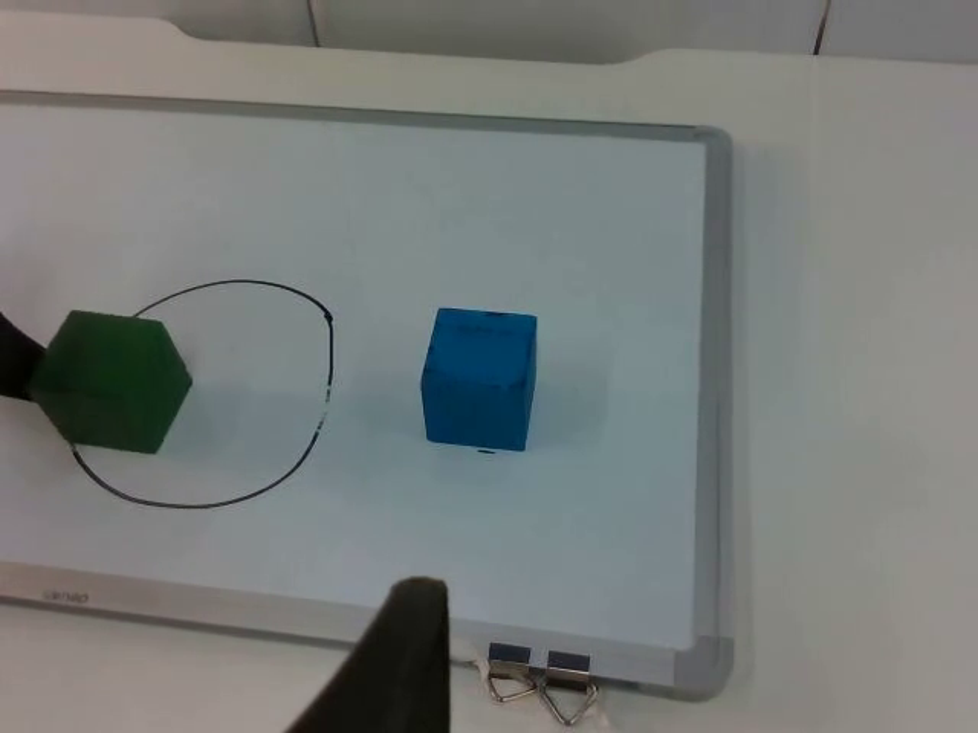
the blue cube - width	0.05 meters.
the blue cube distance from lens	0.44 meters.
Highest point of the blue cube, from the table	0.06 meters.
